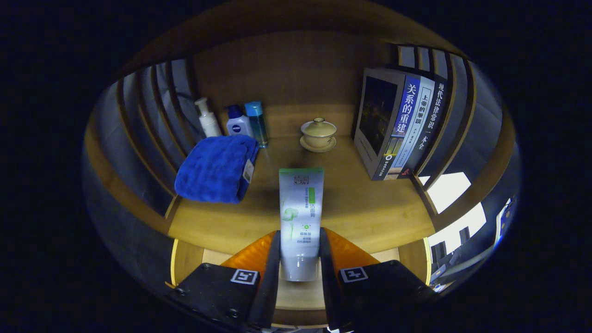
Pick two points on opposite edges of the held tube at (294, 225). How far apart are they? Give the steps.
Physical span ≈ 3.4 cm
Edges: (280, 225), (320, 225)
Span in the image = 320 − 280 = 40 px
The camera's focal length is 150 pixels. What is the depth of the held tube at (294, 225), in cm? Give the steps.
Distance from the camera = focal length × physical span / span in the image = 150 × 3.4 / 40 = 12.8 cm
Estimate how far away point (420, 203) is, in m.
0.245
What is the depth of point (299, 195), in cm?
12.7
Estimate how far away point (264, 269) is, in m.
0.073
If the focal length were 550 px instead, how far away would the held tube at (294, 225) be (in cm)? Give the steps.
Distance from the camera = focal length × physical span / span in the image = 550 × 3.4 / 40 = 46.8 cm
